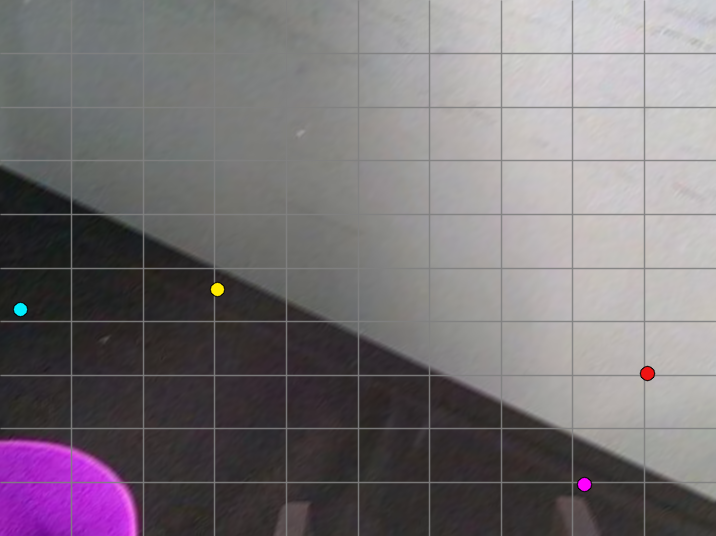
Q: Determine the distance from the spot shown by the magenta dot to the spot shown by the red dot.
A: ~35.5 cm.
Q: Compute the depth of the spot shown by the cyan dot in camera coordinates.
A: ~35.7 cm.
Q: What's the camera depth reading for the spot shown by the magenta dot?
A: ~35.5 cm.
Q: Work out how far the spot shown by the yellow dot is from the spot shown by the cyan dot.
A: ~12.1 cm.
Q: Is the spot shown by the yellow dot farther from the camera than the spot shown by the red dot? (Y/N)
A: N.
